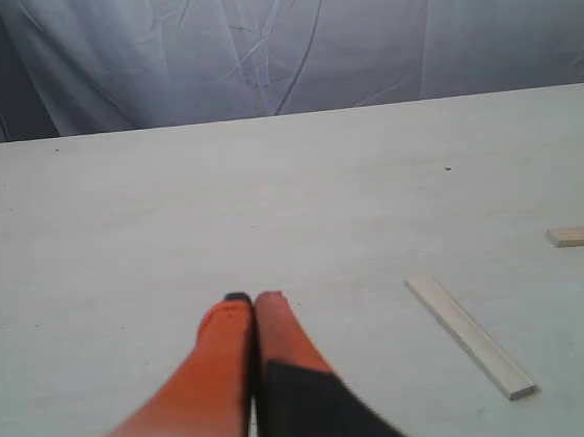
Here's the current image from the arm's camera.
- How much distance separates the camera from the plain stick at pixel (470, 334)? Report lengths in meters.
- 0.34 m.
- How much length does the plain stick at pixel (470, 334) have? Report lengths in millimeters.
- 112 mm.
